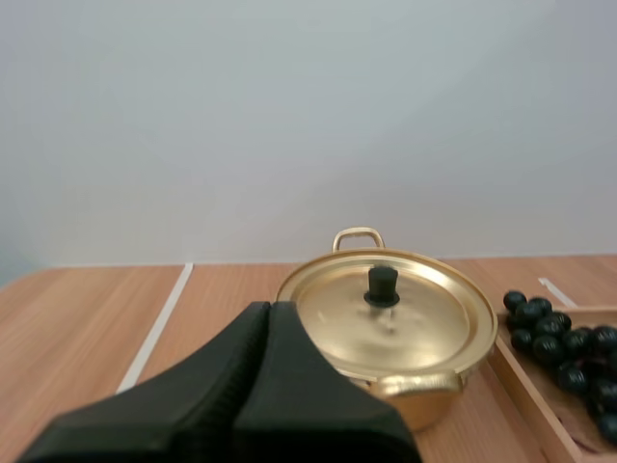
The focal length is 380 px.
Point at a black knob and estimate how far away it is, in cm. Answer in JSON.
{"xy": [382, 294], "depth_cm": 28.4}
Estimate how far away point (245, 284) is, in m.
0.461
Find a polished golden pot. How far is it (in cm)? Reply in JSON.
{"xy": [408, 330], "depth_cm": 26.2}
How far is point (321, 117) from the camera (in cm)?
43.4
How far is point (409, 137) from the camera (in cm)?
44.7
